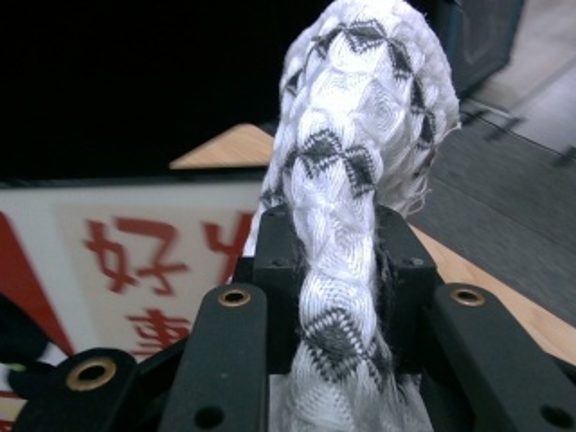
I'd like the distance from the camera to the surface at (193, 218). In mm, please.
around 165 mm
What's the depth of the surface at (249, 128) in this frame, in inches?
around 27.2 in
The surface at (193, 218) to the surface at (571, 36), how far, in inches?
around 96.0 in
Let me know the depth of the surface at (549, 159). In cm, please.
around 139.9 cm
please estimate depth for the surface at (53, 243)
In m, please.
around 0.184 m
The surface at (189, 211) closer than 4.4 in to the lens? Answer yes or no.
no
